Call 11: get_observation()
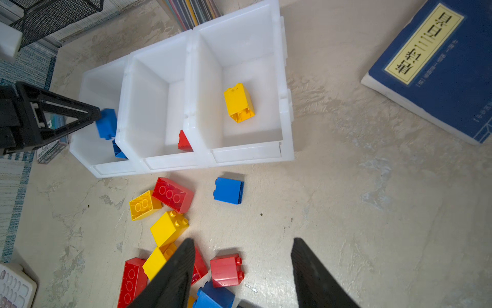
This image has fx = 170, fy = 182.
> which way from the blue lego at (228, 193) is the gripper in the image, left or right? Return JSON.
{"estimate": "right"}
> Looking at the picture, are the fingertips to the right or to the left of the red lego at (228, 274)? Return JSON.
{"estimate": "right"}
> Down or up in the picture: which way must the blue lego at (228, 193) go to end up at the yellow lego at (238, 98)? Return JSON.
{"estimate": "up"}
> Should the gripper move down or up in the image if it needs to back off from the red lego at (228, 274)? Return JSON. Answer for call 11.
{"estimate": "up"}
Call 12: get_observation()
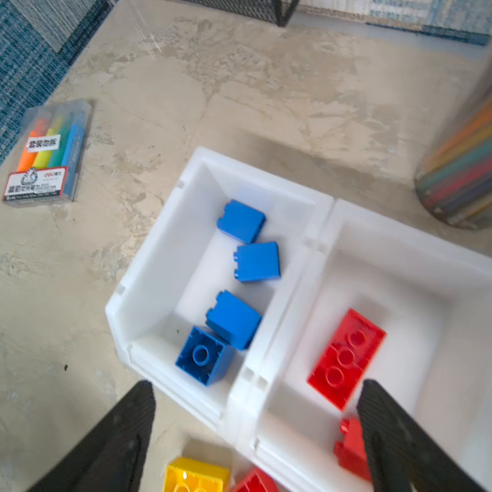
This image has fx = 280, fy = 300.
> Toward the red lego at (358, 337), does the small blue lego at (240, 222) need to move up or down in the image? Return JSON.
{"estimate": "down"}
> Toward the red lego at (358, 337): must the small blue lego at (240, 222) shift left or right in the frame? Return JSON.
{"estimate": "right"}
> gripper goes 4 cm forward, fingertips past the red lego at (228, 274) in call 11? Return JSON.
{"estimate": false}
